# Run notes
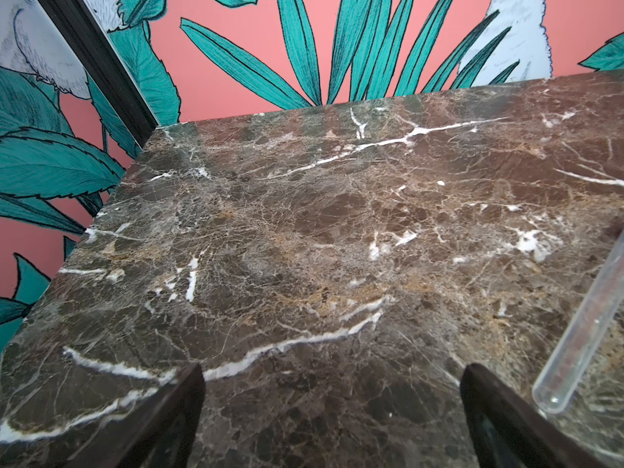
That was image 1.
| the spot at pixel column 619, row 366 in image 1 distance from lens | 0.14 m |
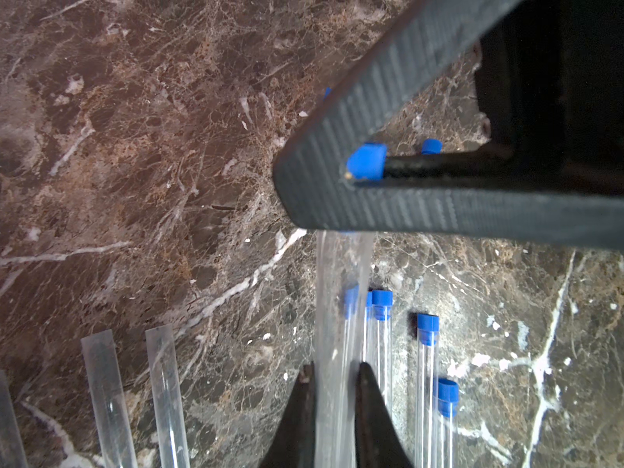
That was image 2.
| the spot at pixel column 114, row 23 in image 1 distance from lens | 0.34 m |
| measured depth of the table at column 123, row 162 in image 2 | 0.20 m |
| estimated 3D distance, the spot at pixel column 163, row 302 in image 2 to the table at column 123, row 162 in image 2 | 0.10 m |
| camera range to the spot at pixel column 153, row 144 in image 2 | 0.20 m |
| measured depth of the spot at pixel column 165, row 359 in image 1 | 0.19 m |
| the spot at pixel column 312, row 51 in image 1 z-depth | 0.36 m |
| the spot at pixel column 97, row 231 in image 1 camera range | 0.28 m |
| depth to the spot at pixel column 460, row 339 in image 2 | 0.20 m |
